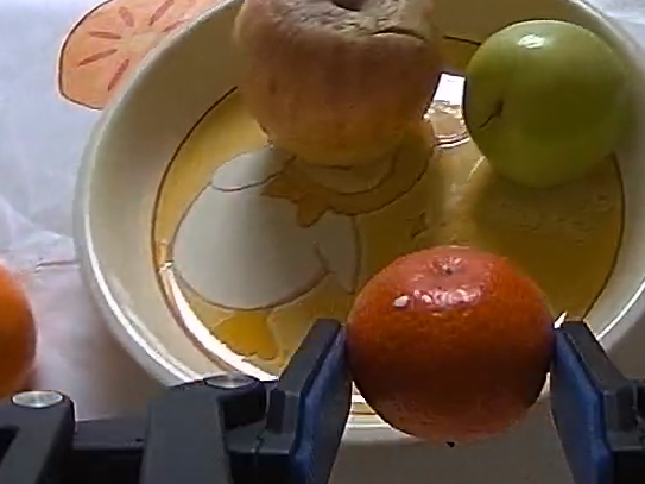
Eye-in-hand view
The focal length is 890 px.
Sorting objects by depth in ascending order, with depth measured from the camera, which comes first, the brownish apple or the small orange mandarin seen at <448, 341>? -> The small orange mandarin.
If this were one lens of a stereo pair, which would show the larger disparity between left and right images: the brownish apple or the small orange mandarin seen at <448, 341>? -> The small orange mandarin.
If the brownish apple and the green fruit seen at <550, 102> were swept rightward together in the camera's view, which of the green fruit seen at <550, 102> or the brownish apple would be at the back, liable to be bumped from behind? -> The brownish apple.
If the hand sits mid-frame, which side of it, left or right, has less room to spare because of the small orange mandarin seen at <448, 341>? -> Right.
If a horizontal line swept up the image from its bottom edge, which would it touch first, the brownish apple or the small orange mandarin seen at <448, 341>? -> The small orange mandarin.
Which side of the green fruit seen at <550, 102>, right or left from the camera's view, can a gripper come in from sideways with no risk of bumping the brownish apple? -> Right.
